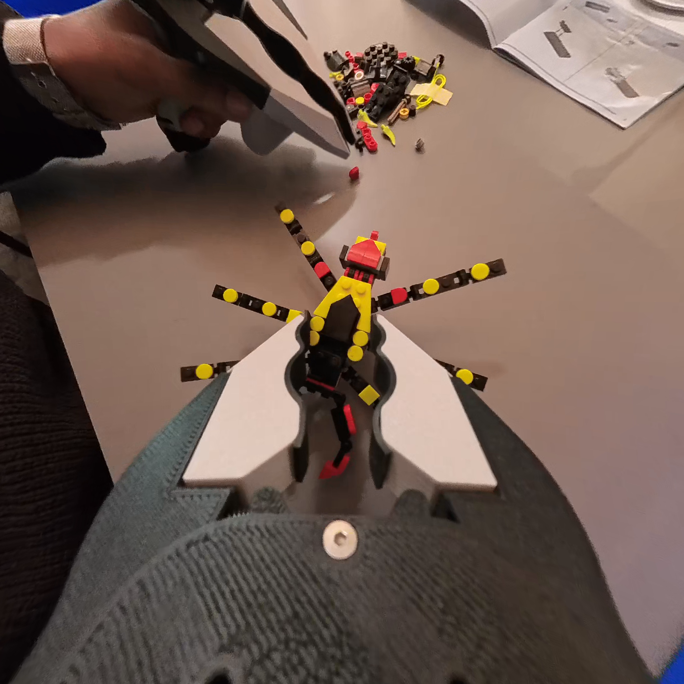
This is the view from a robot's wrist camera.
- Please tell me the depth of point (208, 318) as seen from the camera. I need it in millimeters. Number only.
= 203
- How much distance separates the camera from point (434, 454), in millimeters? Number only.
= 69
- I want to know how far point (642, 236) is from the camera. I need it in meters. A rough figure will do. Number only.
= 0.19
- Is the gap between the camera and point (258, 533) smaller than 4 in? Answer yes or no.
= Yes.
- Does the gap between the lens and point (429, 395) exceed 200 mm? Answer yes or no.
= No.
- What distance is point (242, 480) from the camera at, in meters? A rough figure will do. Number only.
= 0.06
